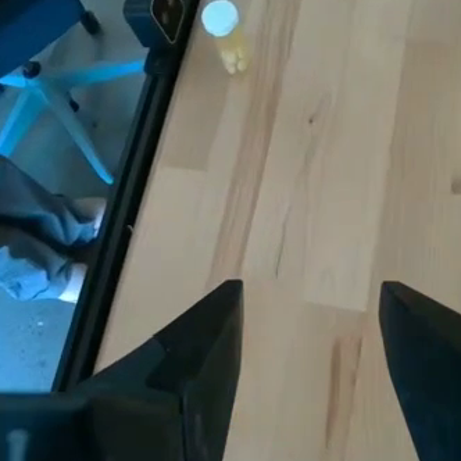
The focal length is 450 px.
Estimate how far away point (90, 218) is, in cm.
115.8
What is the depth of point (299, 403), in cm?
30.5
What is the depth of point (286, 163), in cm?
35.5
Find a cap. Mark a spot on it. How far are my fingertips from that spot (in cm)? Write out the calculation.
Where the fingertips would meet: at (315, 304), depth ≈ 10.9 cm
Cap: at (221, 13), depth ≈ 33.1 cm
Ahead = object depth − fingertip depth = 33.1 − 10.9 = 22.2 cm
Right of the fingertips ≈ -4.8 cm
Down from the fingertips ≈ -17.9 cm
Straight-line distance = √(ahead² + right² + down²) = √(22.2² + (-4.8)² + (-17.9)²) = 28.9 cm
